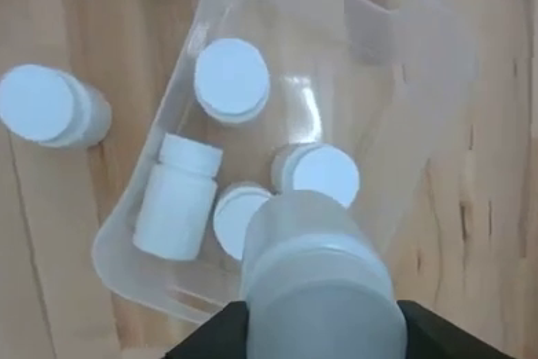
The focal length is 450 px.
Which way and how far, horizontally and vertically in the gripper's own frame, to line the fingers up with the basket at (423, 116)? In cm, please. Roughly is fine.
right by 9 centimetres and up by 3 centimetres

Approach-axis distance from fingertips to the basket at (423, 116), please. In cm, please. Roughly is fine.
22 centimetres

